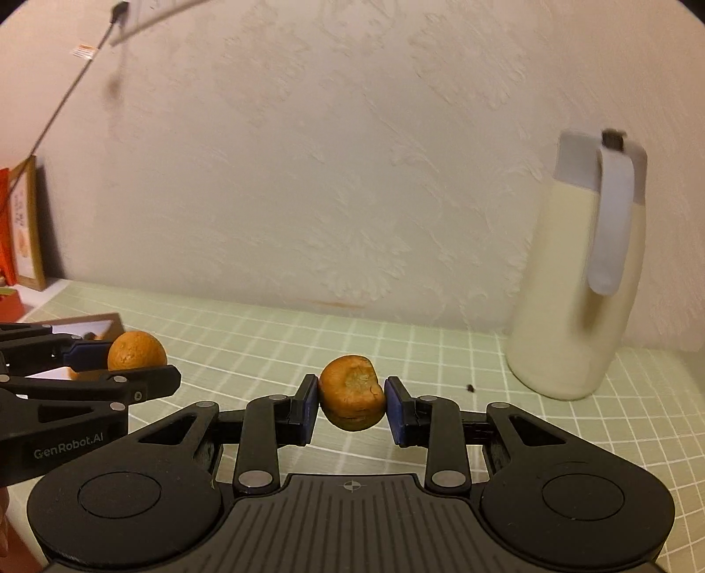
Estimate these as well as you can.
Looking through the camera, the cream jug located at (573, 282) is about 9.6 inches away.
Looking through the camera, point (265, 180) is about 16.2 inches away.
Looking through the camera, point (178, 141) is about 16.0 inches away.
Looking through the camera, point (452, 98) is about 12.2 inches away.
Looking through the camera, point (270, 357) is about 14.8 inches away.
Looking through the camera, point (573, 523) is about 1.5 inches away.
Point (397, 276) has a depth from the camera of 17.1 inches.
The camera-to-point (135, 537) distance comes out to 1.4 inches.
